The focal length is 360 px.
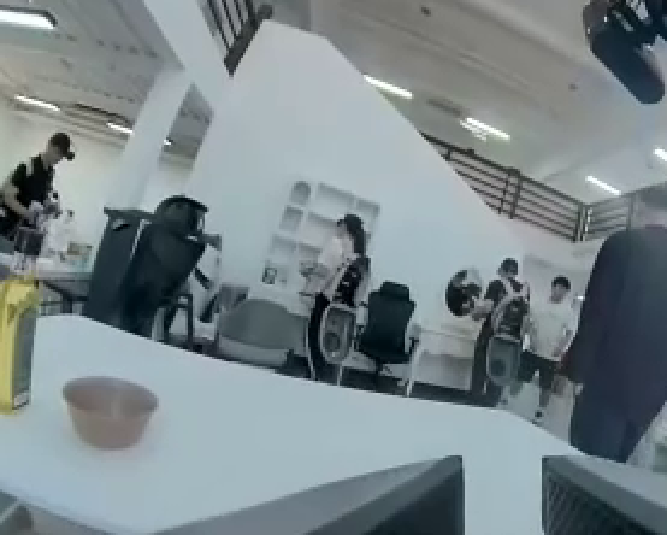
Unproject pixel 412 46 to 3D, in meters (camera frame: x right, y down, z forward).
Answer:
(1.026, -3.584, 5.392)

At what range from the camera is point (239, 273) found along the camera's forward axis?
3613 millimetres

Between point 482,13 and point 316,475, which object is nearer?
point 316,475

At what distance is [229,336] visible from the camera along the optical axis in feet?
6.839

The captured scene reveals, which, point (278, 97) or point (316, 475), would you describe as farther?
point (278, 97)

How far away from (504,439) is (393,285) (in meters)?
3.011

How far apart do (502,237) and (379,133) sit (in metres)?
1.791

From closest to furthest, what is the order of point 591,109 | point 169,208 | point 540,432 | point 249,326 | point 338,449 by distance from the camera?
1. point 338,449
2. point 540,432
3. point 169,208
4. point 249,326
5. point 591,109

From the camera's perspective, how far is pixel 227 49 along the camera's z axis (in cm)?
371.1

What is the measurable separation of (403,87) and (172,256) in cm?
558.1

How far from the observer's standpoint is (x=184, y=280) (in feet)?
6.042

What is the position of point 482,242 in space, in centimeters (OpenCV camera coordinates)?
(161.7, -29.8, 379.6)

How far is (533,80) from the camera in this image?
4886 millimetres

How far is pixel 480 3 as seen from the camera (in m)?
4.198

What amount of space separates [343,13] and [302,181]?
3517 mm

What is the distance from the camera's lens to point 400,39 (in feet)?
17.651

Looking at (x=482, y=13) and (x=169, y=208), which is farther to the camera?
(x=482, y=13)

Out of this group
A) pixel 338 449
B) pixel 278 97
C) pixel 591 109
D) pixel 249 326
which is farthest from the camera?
pixel 591 109

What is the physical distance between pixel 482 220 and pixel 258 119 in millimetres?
2566

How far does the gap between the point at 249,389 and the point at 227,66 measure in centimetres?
388.5

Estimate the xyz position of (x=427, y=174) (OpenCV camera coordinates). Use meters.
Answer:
(0.950, -1.006, 3.771)

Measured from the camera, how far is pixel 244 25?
3.768 m

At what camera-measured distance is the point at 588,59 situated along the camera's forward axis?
13.130ft
